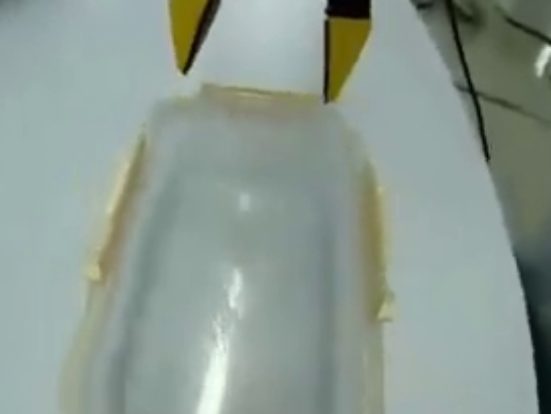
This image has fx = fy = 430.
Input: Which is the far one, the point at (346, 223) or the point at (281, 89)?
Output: point at (281, 89)
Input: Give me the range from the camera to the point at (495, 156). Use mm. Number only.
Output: 1761
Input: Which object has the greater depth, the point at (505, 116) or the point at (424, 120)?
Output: point at (505, 116)
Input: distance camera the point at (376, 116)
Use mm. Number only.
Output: 352
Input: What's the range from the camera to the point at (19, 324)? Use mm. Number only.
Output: 194
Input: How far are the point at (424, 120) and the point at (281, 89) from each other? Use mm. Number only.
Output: 129
